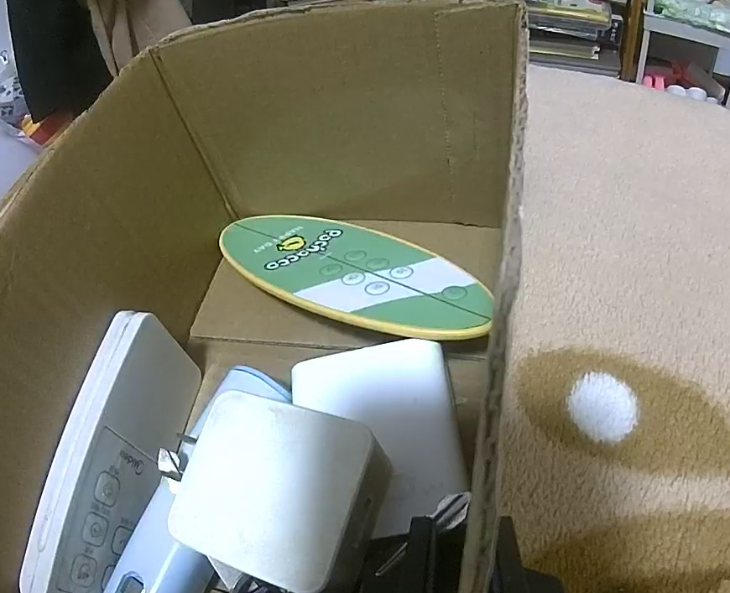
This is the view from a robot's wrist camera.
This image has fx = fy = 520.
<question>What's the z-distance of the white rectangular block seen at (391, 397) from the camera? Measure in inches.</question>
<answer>It's 6.2 inches away.</answer>
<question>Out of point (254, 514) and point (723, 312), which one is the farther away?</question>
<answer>Point (723, 312), by depth.</answer>
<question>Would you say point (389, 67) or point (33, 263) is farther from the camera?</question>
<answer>Probably point (389, 67).</answer>
